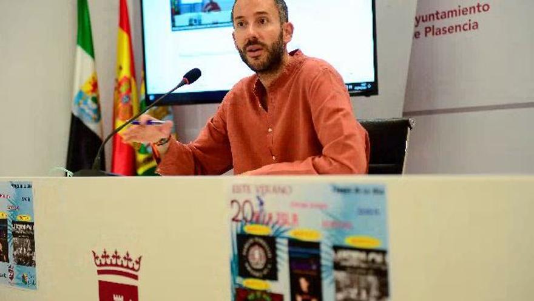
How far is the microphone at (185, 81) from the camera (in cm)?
136.8
